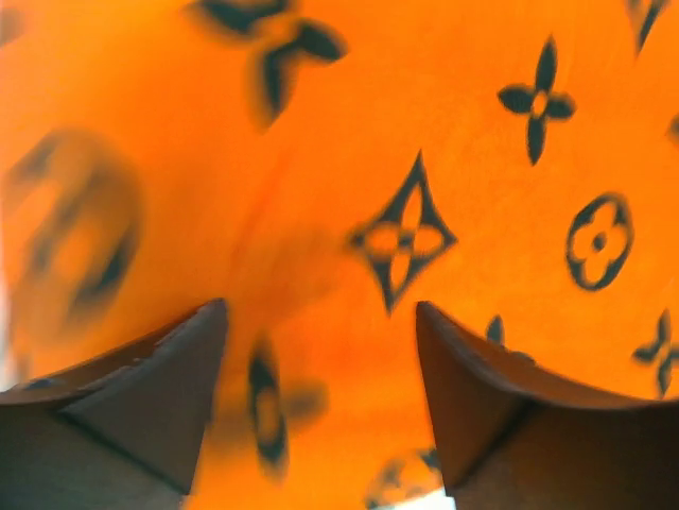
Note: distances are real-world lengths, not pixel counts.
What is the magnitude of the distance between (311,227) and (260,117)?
0.042 metres

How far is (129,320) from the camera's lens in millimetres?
134

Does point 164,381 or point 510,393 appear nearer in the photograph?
point 510,393

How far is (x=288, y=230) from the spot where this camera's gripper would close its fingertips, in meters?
0.031

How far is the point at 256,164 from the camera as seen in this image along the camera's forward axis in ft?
0.465

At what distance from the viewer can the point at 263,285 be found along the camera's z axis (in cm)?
15.0

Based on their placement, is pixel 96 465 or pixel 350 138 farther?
pixel 350 138

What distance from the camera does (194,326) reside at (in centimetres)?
11.5

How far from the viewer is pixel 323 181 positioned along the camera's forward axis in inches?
6.00

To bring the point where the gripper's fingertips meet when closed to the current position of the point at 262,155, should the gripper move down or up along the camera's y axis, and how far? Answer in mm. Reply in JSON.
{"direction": "up", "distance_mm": 53}

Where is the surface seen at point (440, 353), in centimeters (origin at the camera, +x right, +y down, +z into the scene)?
(2.8, 2.5, 11.3)

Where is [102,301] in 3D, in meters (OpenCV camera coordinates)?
(-0.076, 0.013, 0.131)

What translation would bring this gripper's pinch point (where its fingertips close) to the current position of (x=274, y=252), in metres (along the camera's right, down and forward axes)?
(-0.018, -0.020, 0.000)

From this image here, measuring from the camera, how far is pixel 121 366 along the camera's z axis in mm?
84

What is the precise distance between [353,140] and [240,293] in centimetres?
7.0

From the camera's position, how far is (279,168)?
0.476 ft

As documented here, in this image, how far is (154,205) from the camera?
0.432 feet

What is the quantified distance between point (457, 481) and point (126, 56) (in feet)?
0.486

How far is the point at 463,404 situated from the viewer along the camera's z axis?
93 millimetres

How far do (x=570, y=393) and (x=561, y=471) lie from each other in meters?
0.017

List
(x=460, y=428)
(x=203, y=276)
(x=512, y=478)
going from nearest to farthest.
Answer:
(x=512, y=478) → (x=460, y=428) → (x=203, y=276)

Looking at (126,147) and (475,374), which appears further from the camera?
(126,147)

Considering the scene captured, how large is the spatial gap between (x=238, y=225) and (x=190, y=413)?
0.205ft

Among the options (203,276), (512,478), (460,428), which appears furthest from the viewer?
(203,276)

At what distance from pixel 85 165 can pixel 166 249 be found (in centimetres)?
3.4

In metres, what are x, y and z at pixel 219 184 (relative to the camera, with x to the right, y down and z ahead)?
(-0.040, -0.026, 0.138)

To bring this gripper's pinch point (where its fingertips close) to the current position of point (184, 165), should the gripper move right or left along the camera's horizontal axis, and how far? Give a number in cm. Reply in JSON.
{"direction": "left", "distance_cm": 4.5}
